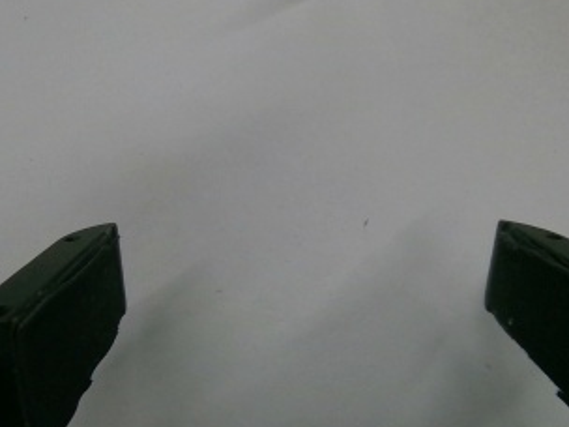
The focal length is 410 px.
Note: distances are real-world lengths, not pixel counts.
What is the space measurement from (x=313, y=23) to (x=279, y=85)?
0.042 metres

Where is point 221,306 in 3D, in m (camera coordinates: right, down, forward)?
(-0.018, 0.026, 0.113)

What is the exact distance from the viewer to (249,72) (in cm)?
16.2

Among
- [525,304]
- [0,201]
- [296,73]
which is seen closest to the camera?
[525,304]

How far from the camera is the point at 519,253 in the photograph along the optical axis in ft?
0.271

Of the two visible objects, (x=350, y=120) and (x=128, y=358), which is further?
(x=350, y=120)

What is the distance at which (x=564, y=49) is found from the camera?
0.173 metres

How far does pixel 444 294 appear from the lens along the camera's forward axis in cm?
11.6

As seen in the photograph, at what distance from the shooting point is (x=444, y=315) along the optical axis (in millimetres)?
113

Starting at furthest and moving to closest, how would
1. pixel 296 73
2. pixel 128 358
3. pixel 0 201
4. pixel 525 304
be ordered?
pixel 296 73, pixel 0 201, pixel 128 358, pixel 525 304

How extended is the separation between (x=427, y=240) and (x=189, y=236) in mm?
72

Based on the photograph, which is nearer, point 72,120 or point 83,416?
point 83,416

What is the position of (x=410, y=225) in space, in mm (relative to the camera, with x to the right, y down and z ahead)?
(39, 4, 127)

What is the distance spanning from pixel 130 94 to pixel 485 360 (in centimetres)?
14.8

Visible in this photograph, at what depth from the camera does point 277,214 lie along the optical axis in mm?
128

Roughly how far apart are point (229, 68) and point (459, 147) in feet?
0.303

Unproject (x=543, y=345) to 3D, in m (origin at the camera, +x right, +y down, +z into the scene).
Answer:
(0.049, 0.025, 0.079)

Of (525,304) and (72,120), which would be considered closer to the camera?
(525,304)

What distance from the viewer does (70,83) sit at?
0.516 ft

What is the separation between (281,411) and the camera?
0.327 ft

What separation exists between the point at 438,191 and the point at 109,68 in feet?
0.443

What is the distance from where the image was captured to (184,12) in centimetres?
18.2

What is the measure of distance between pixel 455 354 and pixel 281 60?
12.4cm
